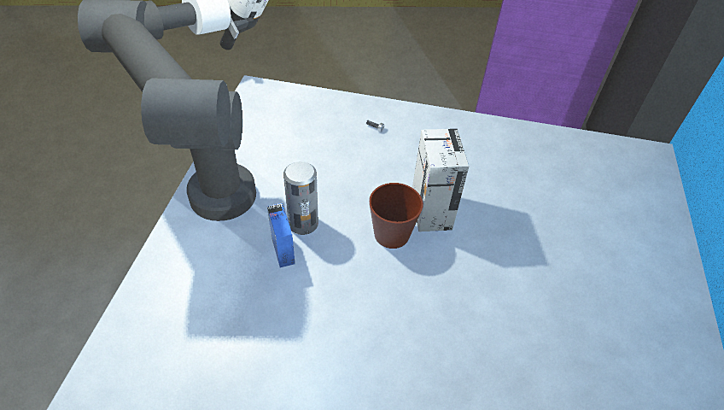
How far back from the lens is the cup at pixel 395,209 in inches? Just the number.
37.8
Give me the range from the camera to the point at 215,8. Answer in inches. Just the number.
41.6
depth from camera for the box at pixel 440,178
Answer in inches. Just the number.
34.1
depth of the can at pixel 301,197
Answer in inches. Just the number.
34.5
